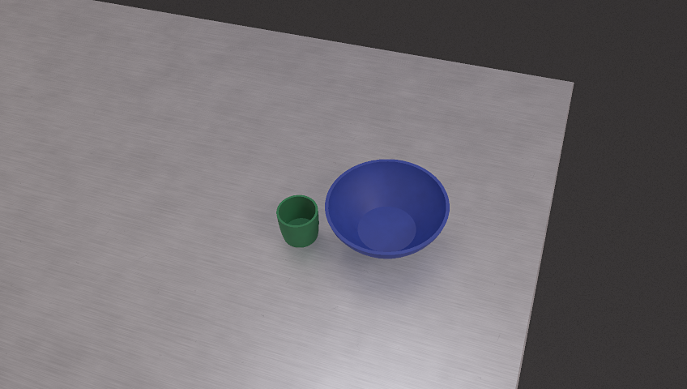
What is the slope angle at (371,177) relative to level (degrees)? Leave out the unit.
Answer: 58
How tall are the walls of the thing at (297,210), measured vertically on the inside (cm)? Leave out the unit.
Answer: 4
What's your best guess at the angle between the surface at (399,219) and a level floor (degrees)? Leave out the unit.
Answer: 0
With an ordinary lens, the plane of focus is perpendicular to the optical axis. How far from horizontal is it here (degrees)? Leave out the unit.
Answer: 41
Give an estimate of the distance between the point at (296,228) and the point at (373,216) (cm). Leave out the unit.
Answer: 11
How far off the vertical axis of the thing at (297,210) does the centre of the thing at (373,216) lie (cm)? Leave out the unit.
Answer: 11
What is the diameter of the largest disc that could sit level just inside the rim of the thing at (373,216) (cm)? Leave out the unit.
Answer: 14
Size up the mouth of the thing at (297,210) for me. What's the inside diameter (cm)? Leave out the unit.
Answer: 5
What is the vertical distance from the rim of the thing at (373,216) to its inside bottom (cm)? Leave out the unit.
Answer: 5
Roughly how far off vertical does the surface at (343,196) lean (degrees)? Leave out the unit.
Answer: 34
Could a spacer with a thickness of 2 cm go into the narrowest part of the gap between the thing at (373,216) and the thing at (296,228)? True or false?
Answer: false
